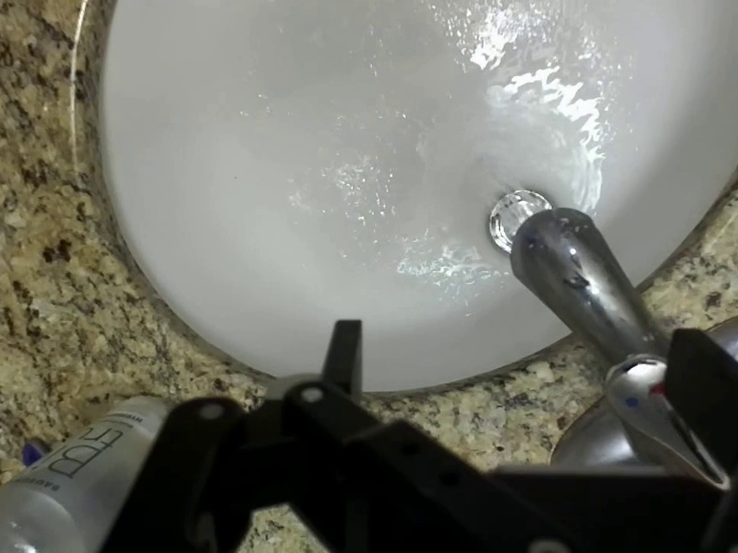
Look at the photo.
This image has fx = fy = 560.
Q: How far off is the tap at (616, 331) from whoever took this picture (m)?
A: about 0.235 meters
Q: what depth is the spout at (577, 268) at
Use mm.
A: about 235 millimeters
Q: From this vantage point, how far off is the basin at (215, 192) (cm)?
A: about 38.4 centimeters
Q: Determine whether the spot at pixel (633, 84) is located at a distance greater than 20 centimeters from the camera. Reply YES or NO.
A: YES
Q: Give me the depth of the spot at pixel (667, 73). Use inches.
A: about 12.3 inches
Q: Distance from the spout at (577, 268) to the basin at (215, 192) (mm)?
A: about 247 millimeters
